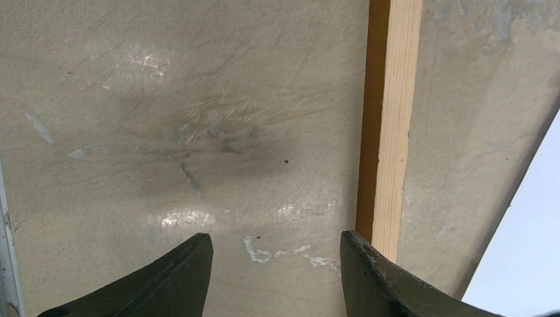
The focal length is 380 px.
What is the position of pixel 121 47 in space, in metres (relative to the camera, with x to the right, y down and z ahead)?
(-0.063, -0.044, 0.154)

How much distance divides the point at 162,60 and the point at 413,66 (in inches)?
4.13

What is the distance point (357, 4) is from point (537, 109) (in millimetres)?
119

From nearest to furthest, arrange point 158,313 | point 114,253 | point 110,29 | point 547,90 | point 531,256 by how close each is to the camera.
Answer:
1. point 158,313
2. point 110,29
3. point 114,253
4. point 547,90
5. point 531,256

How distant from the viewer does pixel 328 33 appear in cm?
16.8

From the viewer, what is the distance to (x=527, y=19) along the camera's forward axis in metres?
0.184

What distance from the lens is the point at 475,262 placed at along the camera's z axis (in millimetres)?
222

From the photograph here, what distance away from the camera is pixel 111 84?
15.7 cm

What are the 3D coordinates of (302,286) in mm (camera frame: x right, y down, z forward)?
(12, 70, 202)

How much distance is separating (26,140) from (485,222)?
0.774 feet

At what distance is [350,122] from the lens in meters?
0.181

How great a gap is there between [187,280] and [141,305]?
0.104 ft

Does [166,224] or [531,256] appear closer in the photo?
[166,224]

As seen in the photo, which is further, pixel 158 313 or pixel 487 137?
pixel 487 137

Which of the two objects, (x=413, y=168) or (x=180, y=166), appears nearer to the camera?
(x=180, y=166)

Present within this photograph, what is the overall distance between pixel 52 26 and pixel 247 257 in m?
0.129

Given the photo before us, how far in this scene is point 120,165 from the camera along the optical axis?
6.56 inches

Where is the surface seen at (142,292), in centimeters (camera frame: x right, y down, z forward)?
(-3.1, 3.0, 8.4)

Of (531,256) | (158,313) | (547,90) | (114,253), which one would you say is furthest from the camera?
(531,256)

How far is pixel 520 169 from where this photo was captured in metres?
0.209

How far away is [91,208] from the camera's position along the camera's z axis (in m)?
0.169

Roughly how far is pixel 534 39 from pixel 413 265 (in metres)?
0.136

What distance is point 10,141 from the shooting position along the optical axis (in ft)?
0.511
